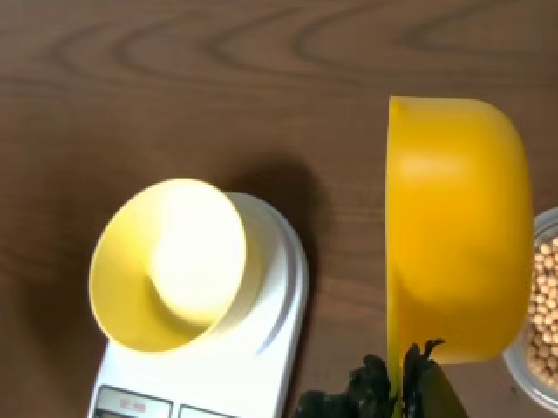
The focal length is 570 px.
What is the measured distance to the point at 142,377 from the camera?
444mm

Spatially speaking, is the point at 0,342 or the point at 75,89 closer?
the point at 0,342

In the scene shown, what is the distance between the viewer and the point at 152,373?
44.0 cm

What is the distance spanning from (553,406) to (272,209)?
9.84 inches

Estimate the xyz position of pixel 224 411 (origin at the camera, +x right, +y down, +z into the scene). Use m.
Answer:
(-0.036, 0.142, 0.407)

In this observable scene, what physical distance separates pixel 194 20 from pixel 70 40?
0.502 feet

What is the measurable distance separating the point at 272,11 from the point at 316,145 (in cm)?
15.7

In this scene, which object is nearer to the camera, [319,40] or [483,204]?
[483,204]

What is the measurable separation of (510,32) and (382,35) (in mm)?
109

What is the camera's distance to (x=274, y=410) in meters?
0.392

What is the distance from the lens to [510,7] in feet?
1.451

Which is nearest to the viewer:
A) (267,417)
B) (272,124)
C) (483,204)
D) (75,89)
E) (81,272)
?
(483,204)

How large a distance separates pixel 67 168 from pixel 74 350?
17.9 centimetres

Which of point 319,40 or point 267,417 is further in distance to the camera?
point 319,40

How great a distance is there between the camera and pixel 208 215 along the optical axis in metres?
0.414

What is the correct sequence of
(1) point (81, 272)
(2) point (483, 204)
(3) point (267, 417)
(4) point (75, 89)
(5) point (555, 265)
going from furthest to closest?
(4) point (75, 89) → (1) point (81, 272) → (3) point (267, 417) → (5) point (555, 265) → (2) point (483, 204)

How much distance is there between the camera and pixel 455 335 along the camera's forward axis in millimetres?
103

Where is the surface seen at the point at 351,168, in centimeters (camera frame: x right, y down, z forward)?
(5.9, -3.3, 45.3)

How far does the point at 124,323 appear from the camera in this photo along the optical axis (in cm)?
40.8

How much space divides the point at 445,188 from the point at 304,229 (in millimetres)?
351

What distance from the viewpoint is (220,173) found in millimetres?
507

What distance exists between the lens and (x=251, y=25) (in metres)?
0.551

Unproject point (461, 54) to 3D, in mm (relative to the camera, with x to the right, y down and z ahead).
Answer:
(149, -127, 446)
